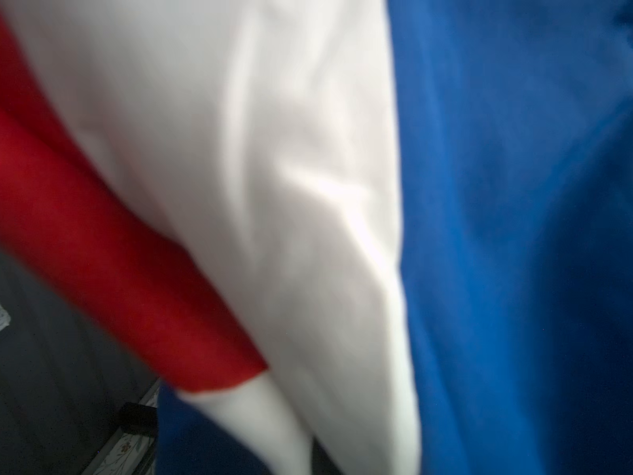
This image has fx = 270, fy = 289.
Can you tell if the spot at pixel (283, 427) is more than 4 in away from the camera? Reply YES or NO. NO
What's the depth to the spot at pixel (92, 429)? 19.0 in
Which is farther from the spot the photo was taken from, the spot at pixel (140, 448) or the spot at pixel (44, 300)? the spot at pixel (140, 448)
